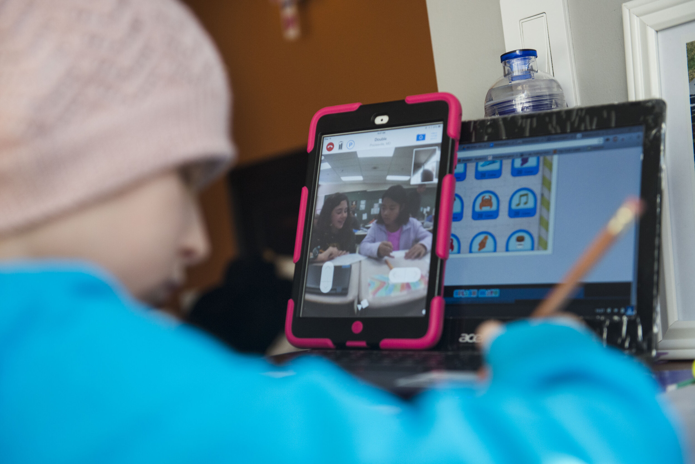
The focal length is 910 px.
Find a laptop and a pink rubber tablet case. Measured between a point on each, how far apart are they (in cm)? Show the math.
Laptop: pixel (541, 234), depth ≈ 78.4 cm
Pink rubber tablet case: pixel (439, 245), depth ≈ 80.6 cm
Difference across the image ≈ 8.6 cm
Depth difference = 80.6 − 78.4 = 2.2 cm
Straight-line distance = √(difference across the image² + depth difference²) = √(8.6² + 2.2²) = 8.9 cm
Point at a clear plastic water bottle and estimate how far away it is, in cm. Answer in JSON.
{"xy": [523, 87], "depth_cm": 85.4}
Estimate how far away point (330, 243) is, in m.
0.862
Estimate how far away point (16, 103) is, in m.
0.520
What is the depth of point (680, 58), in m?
0.798
